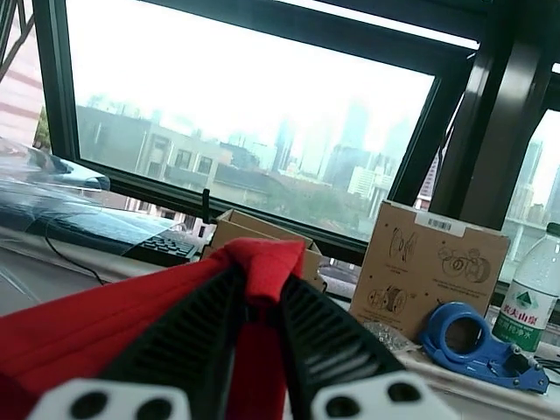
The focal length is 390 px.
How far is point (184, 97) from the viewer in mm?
850

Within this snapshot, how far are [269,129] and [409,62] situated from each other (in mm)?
302

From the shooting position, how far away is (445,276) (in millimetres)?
559

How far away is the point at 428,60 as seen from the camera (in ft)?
2.367

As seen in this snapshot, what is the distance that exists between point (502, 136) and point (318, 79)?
362mm

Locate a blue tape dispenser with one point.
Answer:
(477,346)

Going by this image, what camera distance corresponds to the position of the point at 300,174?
83.9 centimetres

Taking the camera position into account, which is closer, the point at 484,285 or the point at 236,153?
the point at 484,285

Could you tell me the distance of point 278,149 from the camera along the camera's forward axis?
838 mm

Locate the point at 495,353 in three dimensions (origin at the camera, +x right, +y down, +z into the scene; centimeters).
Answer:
(27.4, 19.3, 53.4)

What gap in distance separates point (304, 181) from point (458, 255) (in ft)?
1.222

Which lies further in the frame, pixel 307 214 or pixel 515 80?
pixel 307 214

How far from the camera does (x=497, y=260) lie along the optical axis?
55.1 centimetres

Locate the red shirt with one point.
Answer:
[97,325]

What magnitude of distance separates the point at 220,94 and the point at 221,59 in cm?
7.0

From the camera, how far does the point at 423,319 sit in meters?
0.565

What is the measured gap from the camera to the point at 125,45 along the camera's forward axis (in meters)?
0.847

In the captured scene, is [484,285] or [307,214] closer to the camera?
[484,285]

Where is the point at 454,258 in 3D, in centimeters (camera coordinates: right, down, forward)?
(22.8, 6.8, 55.6)

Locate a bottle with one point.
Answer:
[529, 293]
